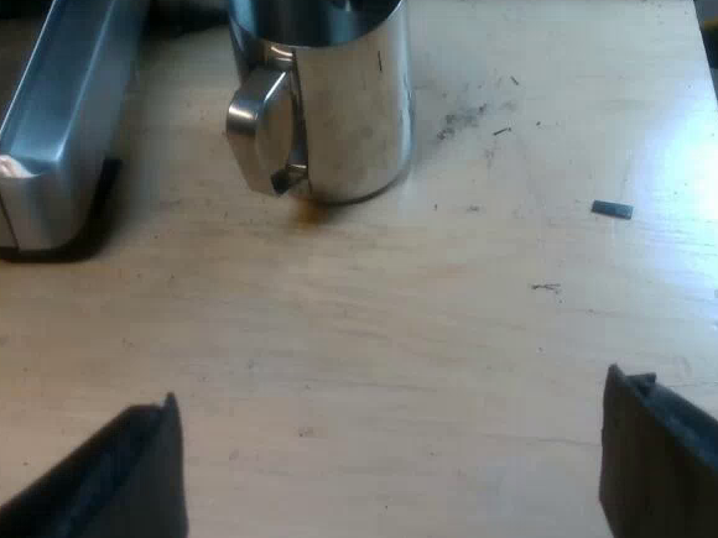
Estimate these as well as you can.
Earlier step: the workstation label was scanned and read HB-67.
I'd like the distance from the camera to pixel (x=175, y=181). Report lengths in centimeters. Roughly is fine. Write numbers in words. Thirty-six centimetres.
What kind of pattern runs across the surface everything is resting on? It has a faint, streaky wood grain.
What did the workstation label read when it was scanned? The workstation label read HB-67.
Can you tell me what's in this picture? A shiny metal jug with a handle stands on a pale wooden surface scattered with small dark bits, with a metal object at the left and dark gripper fingers at the bottom corners.
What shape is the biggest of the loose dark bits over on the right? Rectangular
How far off is the small dark chip at pixel (x=612, y=209) from whoever took this picture, in centimeters? Roughly is fine. Write numbers in words. Thirty-four centimetres.
